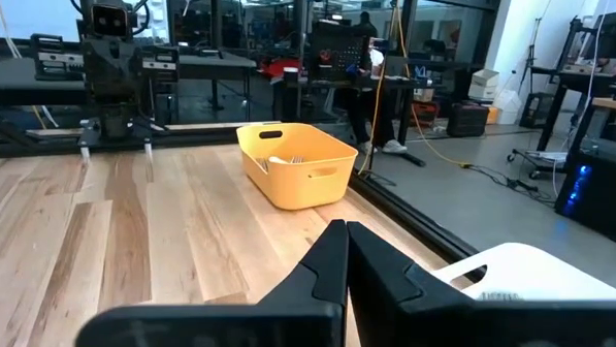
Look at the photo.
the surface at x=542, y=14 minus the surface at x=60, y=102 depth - 3.81 meters.
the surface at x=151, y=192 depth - 0.52 meters.
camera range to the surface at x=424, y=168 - 3.23 meters.
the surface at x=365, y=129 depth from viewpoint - 3.46 meters.
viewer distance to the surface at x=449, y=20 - 4.89 meters.
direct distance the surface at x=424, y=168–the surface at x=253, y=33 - 2.28 meters.
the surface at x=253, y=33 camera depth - 3.61 meters.
